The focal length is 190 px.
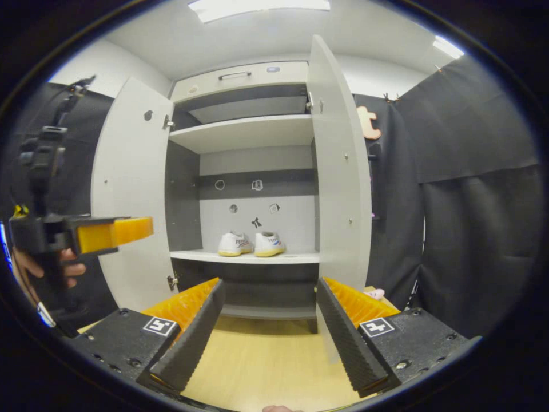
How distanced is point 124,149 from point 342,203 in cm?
50.8

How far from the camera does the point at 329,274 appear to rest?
1.117 ft

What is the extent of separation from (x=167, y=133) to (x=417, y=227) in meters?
1.384

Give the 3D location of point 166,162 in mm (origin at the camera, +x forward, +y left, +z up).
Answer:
(518, 357, 166)

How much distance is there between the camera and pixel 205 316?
0.301ft

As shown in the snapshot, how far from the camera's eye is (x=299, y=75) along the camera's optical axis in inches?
18.78

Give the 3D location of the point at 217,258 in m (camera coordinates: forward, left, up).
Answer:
(0.500, 0.168, -0.176)

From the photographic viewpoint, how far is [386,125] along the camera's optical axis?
0.964m

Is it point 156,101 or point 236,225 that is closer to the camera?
point 156,101

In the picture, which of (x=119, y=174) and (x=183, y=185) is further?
(x=183, y=185)

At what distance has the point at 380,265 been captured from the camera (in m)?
0.936

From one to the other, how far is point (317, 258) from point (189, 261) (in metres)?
0.466

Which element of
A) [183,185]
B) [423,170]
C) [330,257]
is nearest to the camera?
[330,257]

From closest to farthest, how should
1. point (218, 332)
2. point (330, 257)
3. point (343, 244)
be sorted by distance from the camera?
1. point (343, 244)
2. point (330, 257)
3. point (218, 332)

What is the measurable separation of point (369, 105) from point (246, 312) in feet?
4.978

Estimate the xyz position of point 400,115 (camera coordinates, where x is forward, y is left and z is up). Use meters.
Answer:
(0.938, -0.920, 0.752)

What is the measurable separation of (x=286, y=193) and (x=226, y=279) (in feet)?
1.615

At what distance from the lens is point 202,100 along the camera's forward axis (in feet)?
1.779

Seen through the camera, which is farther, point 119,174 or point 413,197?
point 413,197

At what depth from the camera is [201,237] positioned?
2.487 feet

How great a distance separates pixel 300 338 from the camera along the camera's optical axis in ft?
1.425

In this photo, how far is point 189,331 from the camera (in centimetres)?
6.6

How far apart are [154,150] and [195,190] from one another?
1.042 feet
